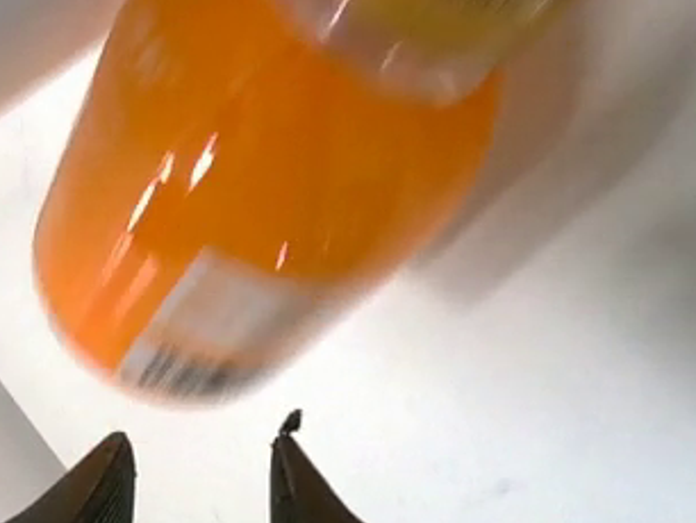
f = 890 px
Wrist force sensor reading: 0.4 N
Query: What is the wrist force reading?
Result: 0.4 N
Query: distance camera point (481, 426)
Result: 9 in.
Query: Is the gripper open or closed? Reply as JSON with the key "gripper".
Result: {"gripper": "open"}
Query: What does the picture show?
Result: A blurry, shiny orange bottle-like container with a white label and a clear container with something yellow in it are above a white surface, with dark gripper fingertips at the bottom edge.
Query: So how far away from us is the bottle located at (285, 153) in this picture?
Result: 5 in.
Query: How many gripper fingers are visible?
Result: Two gripper fingers are visible.
